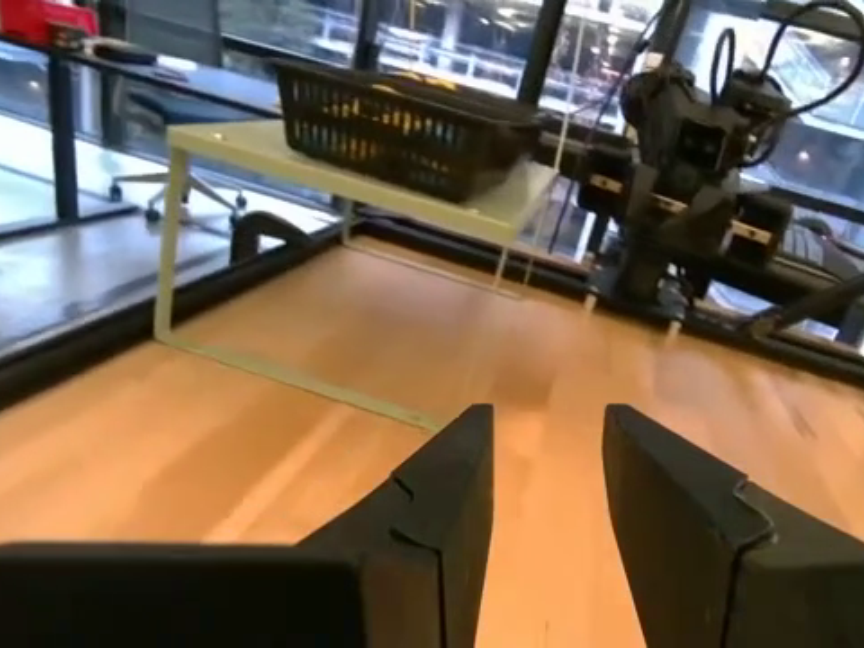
The black basket at 438,141 is how far from the camera, in cm? Just the number.

34.8

Work out how far left or right the black basket at 438,141 is from the claw. (in cm)

4.4 to the left

Seen from my wrist camera, is the black basket at 438,141 above or below my line, and how far, in cm?

4.2 up

